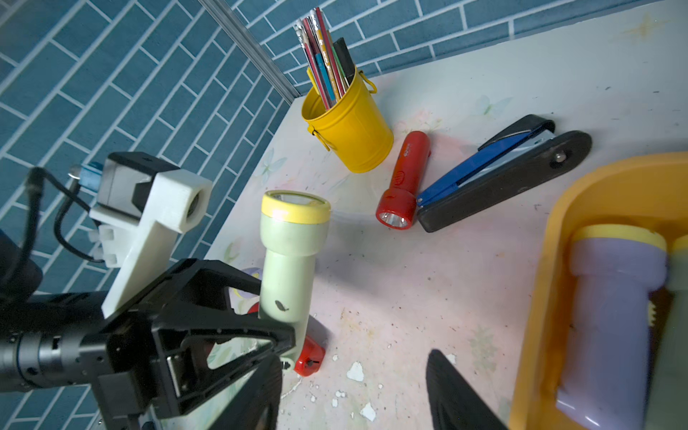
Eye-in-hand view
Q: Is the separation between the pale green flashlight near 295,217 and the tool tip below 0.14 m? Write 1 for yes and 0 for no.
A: 1
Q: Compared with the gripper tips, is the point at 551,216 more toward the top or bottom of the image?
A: top
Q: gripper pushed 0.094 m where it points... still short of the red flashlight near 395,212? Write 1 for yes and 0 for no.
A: 1
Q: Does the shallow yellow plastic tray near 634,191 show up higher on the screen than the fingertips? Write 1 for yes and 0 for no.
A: 1
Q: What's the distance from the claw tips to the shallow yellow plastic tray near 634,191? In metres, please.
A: 0.210
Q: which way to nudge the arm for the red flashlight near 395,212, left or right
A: right
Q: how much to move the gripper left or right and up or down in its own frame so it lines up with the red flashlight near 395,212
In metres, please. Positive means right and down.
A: (0.054, 0.027)
